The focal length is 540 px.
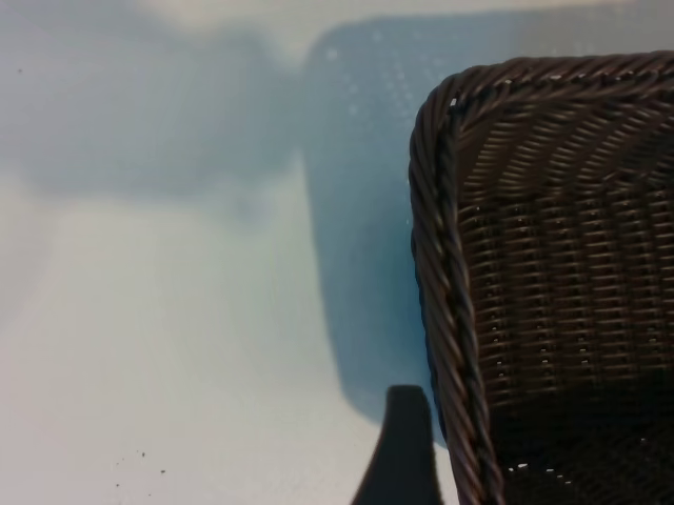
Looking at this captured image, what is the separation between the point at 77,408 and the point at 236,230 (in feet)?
0.380

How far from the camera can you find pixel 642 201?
0.983 ft

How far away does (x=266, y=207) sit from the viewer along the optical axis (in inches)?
11.14

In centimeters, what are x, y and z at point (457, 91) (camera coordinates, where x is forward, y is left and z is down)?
(22.2, -4.6, -6.0)

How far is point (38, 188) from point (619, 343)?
0.309 m

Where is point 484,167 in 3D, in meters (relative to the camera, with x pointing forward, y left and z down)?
(0.271, -0.070, -0.035)

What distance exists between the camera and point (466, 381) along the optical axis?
0.694 feet

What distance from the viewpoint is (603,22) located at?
0.312 meters

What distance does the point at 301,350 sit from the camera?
28.3cm

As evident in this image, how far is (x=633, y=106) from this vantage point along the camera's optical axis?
0.801 ft

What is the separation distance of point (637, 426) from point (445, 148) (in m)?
0.191

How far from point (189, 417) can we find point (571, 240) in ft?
0.717

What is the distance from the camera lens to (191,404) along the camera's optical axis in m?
0.275

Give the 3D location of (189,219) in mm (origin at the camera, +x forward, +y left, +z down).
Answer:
(277, 79, -10)

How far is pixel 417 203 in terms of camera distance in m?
0.224

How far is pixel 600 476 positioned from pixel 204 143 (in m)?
0.267

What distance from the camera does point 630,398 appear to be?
0.291m

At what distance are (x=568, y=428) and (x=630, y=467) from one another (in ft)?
0.120
